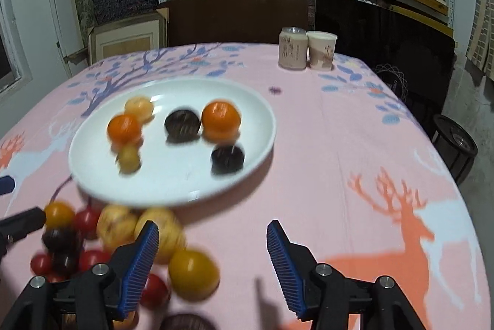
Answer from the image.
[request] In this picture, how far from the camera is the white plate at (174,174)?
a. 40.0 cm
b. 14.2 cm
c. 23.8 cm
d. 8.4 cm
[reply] c. 23.8 cm
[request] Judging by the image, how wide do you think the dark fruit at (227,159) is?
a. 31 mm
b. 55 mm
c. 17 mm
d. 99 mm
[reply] a. 31 mm
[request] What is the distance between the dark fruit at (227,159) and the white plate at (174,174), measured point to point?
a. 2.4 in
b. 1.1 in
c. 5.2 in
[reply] a. 2.4 in
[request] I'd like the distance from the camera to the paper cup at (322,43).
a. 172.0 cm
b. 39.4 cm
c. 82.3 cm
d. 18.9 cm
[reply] b. 39.4 cm
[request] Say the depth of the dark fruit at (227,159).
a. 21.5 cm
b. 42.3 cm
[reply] a. 21.5 cm
